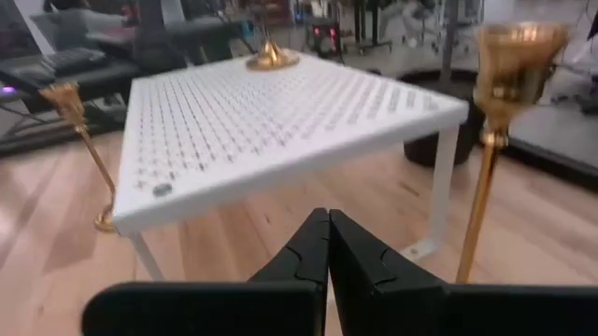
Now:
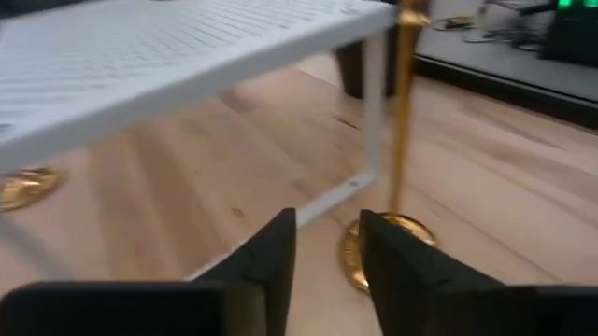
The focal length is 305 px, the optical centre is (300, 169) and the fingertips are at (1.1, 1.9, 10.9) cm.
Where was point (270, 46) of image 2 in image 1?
[363, 136]
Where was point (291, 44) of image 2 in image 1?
[378, 135]
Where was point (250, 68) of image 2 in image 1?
[345, 153]
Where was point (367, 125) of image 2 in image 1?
[433, 196]
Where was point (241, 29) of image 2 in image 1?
[335, 114]
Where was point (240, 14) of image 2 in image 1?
[332, 97]
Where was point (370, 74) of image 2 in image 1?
[442, 155]
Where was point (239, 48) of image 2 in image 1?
[337, 134]
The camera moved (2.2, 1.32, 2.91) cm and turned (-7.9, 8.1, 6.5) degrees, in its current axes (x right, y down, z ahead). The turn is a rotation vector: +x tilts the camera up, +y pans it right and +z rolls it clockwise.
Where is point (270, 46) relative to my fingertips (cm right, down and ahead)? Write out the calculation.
Same point in image 1: (363, 136)
Lens distortion: small
Corrected for the turn = (363, 136) rotated by (7.9, -8.1, -6.5) degrees = (314, 89)
Parallax in x = 314 - 270 = 44 px
Pixels from centre = 314 - 300 = 14 px
Depth = (focal length × move right - pixels from centre × move ahead) / parallax = (305 × 2.2 - 14 × 2.91) / 44 = (671 - 40.74) / 44 = 630.26 / 44 = 14.3 cm
Right of the camera = (x - centre x) × depth / focal length = (270 - 300) × 14.3 / 305 = -1.4 cm
Down from the camera = (y - centre y) × depth / focal length = (46 - 169) × 14.3 / 305 = -5.8 cm
From the fingertips = (right, down, depth) - fingertips = (-1.4, -5.8, 14.3) - (1.1, 1.9, 10.9) = (-2.5, -7.7, 3.4) cm
Between the fingers? no
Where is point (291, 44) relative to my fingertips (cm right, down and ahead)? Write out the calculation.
Same point in image 1: (378, 135)
Lens distortion: small
Corrected for the turn = (378, 135) rotated by (7.9, -8.1, -6.5) degrees = (328, 87)
Parallax in y = 87 - 44 = 43 px
Pixels from centre = 87 - 169 = -82 px
Depth = (focal length × move down - pixels from centre × move ahead) / parallax = (305 × 1.32 - (-82) × 2.91) / 43 = (402.6 - (-238.62)) / 43 = 641.22 / 43 = 14.9 cm
Right of the camera = (x - centre x) × depth / focal length = (291 - 300) × 14.9 / 305 = -0.4 cm
Down from the camera = (y - centre y) × depth / focal length = (44 - 169) × 14.9 / 305 = -6.1 cm
From the fingertips = (right, down, depth) - fingertips = (-0.4, -6.1, 14.9) - (1.1, 1.9, 10.9) = (-1.5, -8.0, 4.0) cm
Between the fingers? no
